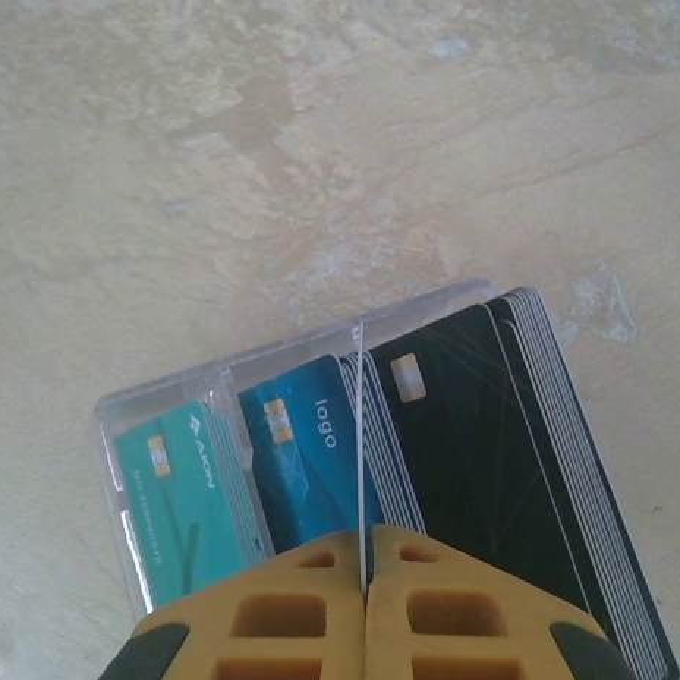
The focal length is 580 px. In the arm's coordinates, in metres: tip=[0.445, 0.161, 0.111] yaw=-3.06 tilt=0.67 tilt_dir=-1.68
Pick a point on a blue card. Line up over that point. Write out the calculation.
Blue card: at (299, 414)
Going straight down, the gripper lands at: (346, 527)
Gap right in the picture ≈ -0.011 m
Gap up in the picture ≈ 0.026 m
Picture right, in the arm's axes = (cos(yaw), sin(yaw)) = (cos(-3.06), sin(-3.06)) = (-0.997, -0.082)
Picture up, in the arm's axes = (-sin(yaw), cos(yaw)) = (0.082, -0.997)
Move = gap right × picture right + gap up × picture up = -0.011 × (-0.997, -0.082) + 0.026 × (0.082, -0.997) = (0.013, -0.025) m
Goal = tip + move = (0.445, 0.161) + (0.013, -0.025) = (0.458, 0.136) m
Distance to move = √(0.013² + (-0.025)²) = 0.028 m
Already lined up (within 0.02 m)? 0.028 ≥ 0.02, so no
